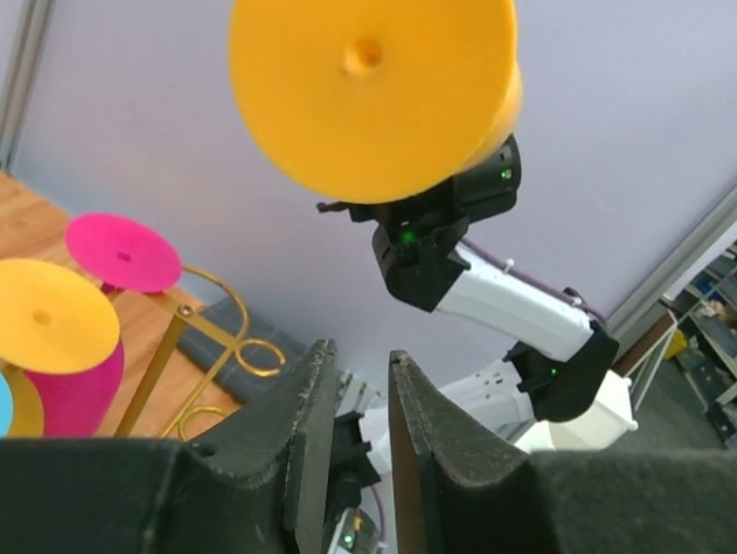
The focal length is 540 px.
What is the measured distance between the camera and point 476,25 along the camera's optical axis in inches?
4.90

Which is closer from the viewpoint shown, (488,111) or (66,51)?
(488,111)

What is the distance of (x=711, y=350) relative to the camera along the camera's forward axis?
5.131 m

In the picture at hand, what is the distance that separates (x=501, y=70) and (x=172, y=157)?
85.4 cm

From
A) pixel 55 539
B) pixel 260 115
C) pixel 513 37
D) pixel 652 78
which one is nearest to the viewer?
pixel 55 539

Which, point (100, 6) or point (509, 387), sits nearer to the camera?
point (509, 387)

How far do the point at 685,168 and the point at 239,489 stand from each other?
0.828m

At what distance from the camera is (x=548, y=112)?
0.737 metres

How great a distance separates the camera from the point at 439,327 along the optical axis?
89.3 centimetres

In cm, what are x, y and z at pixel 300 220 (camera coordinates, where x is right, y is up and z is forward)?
(-11.2, 9.1, 87.7)

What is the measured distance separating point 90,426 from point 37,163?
749 millimetres

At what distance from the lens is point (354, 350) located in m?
0.943

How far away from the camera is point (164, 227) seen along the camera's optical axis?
936 millimetres

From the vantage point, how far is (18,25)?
0.833m

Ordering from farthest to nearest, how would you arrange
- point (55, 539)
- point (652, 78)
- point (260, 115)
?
point (652, 78)
point (260, 115)
point (55, 539)

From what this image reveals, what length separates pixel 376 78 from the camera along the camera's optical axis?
13.4cm

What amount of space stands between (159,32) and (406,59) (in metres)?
0.824

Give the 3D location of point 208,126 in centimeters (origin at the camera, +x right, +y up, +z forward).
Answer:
(-25.5, 24.0, 85.2)

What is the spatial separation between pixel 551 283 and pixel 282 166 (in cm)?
74.3

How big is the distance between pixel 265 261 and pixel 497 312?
1.659 feet

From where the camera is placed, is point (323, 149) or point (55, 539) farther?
point (323, 149)

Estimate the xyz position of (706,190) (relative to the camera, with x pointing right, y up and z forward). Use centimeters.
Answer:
(46.1, 11.7, 72.9)

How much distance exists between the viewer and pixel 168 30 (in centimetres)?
81.1
